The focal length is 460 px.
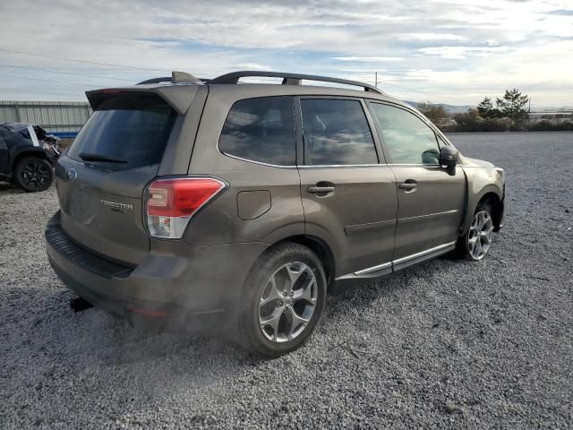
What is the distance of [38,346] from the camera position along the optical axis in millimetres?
3188

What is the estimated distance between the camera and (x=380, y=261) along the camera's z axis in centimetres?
371

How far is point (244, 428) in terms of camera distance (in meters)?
2.40

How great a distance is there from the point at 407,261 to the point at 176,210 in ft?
7.42

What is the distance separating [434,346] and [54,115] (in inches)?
1174

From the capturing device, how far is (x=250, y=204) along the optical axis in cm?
272

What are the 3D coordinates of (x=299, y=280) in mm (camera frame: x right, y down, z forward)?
(88, 446, 3135)

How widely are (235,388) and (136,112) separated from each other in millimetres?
1804

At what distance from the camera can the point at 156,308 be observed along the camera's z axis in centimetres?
254

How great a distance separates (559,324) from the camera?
3531 mm

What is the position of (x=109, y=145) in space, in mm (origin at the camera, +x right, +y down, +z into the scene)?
(-1138, -446, 2975)

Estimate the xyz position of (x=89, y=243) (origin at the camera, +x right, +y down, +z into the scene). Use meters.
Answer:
(-1.26, 0.18, 2.96)

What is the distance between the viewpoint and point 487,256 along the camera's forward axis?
17.0 feet

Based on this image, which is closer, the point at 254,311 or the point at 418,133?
the point at 254,311

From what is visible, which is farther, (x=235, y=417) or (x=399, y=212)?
(x=399, y=212)

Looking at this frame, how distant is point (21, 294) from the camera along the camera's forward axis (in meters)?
4.05

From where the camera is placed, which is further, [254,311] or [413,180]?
[413,180]

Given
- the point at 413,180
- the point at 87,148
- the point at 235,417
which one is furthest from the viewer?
the point at 413,180

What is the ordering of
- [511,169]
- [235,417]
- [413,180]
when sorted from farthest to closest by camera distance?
[511,169] > [413,180] > [235,417]

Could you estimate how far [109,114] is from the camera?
10.3 feet

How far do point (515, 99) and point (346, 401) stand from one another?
6838cm

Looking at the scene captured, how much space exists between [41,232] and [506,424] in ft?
19.6

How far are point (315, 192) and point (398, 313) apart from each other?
1364mm
